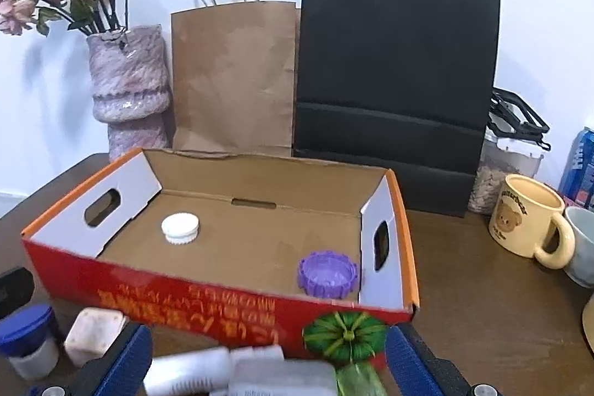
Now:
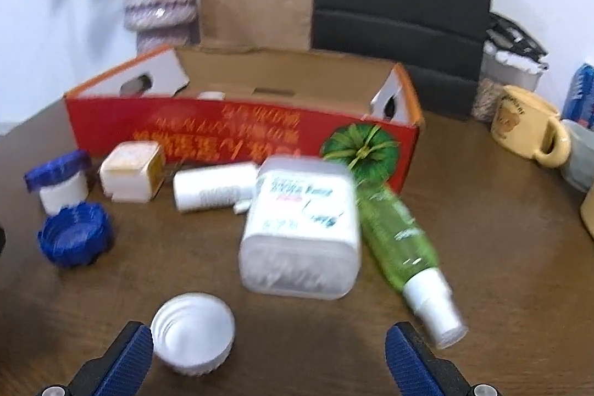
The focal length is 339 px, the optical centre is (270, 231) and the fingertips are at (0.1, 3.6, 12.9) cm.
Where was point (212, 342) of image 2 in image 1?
out of view
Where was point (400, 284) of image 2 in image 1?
out of view
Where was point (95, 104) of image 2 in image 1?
[55, 254]
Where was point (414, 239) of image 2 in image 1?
out of view
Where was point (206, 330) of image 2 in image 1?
out of view
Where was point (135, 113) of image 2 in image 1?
[98, 274]
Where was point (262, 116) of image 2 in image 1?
[234, 299]
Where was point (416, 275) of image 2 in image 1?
out of view
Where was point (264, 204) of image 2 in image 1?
out of view
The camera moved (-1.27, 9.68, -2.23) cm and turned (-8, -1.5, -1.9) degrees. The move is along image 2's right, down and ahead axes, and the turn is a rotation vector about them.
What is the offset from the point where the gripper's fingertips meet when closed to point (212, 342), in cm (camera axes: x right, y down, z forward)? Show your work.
Match in image 1: out of view, so can't triangulate
Estimated depth ~ 14.8 cm
Right of the camera ~ -2.6 cm
Down from the camera ~ 5.1 cm
From the fingertips = (right, down, depth) - fingertips = (-2.6, 5.1, 14.8) - (0.1, 3.6, 12.9) = (-2.7, 1.5, 1.9) cm
Between the fingers? no
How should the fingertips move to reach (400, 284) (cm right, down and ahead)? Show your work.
Match in image 1: out of view, so can't triangulate
Estimated depth ~ 17.9 cm
Right of the camera ~ 7.3 cm
Down from the camera ~ 3.0 cm
From the fingertips = (right, down, depth) - fingertips = (7.3, 3.0, 17.9) - (0.1, 3.6, 12.9) = (7.2, -0.6, 5.0) cm
Between the fingers? no
